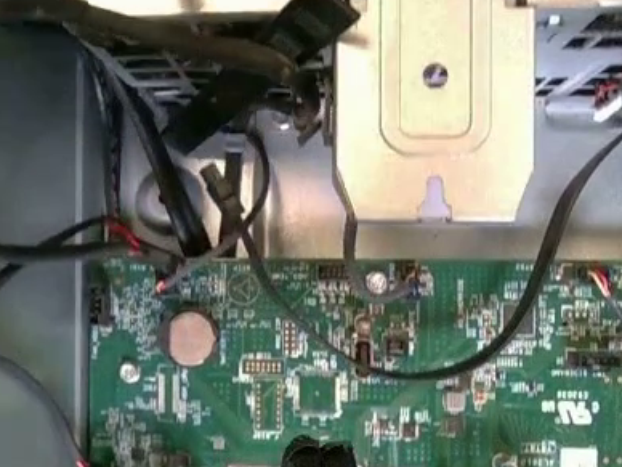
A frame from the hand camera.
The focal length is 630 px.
1. Calculate the distance from pixel column 597, row 117 to pixel column 242, row 339.
A: 15.4 centimeters
B: 22.4 centimeters
C: 32.6 centimeters
A
2. Distance from camera to pixel column 242, row 339: does it exceed 10 centimeters?
A: No
B: Yes
B
3. Could you figure out which of pixel column 303, row 18 and pixel column 157, row 140 is farther away?
A: pixel column 303, row 18
B: pixel column 157, row 140
B
